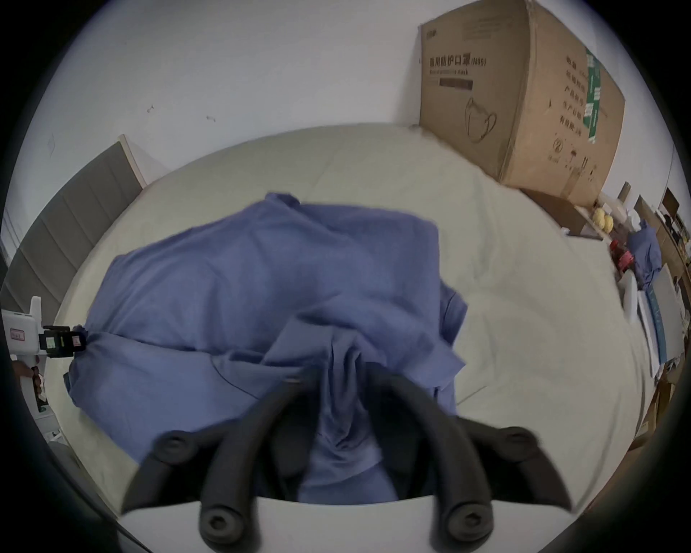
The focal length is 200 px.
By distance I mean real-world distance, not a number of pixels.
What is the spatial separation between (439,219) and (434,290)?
112 mm

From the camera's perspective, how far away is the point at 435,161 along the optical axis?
0.387 metres

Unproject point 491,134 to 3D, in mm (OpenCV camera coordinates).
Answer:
(337, -329, 316)

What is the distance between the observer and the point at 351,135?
547 mm

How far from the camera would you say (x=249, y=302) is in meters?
0.223

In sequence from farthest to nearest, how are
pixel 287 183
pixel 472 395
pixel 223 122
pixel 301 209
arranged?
pixel 223 122, pixel 287 183, pixel 301 209, pixel 472 395

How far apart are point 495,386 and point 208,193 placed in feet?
1.894

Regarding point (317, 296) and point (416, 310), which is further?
point (317, 296)

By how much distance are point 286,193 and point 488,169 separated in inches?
17.98

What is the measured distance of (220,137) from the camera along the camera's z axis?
0.679 meters

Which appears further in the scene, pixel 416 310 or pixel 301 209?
pixel 301 209

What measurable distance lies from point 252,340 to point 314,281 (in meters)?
0.095

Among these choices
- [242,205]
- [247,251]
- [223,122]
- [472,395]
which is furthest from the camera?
[223,122]

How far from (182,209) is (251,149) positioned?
14.49 inches

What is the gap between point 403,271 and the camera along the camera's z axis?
0.699 feet

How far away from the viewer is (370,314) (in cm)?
18.0

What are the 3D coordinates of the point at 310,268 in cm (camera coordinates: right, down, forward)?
(-4.1, -1.0, 23.1)

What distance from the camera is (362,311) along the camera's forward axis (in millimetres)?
182

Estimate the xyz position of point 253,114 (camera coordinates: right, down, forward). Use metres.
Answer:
(-0.393, -0.690, 0.631)

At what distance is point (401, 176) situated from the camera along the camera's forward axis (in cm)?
33.4

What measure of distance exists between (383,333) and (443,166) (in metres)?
0.393

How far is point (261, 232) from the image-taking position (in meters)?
0.266

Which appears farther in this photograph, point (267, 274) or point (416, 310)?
point (267, 274)
